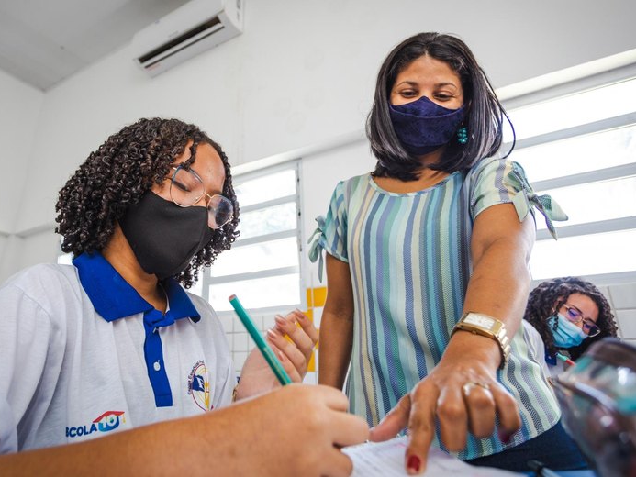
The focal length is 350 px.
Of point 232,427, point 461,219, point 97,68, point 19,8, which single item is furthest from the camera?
point 97,68

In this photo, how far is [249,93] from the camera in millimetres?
3045

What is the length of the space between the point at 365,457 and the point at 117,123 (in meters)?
4.40

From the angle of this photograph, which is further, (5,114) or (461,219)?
(5,114)

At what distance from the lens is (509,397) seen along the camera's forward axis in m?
0.37

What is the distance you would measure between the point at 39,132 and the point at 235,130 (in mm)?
3328

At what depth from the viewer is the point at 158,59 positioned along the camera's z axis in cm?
355

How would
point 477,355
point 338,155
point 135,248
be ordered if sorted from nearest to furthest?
point 477,355, point 135,248, point 338,155

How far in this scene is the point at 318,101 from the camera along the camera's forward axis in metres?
2.63

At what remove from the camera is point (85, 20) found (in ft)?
12.1

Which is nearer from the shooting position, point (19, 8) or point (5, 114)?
point (19, 8)

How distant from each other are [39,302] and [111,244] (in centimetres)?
28

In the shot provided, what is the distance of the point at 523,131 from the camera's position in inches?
85.5

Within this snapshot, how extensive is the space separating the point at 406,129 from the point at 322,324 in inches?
21.0

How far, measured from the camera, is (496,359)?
0.45 metres

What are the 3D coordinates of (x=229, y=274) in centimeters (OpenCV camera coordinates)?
(-78, 32, 317)

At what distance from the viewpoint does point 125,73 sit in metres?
4.01

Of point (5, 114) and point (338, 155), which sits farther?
point (5, 114)

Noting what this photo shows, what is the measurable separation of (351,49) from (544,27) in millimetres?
1235

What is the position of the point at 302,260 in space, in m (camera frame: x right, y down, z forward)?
(-0.11, 0.17, 2.64)

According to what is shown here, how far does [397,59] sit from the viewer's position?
2.94 ft

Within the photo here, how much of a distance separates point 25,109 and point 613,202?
20.3ft

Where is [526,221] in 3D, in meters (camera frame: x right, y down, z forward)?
(0.39, -0.03, 0.63)
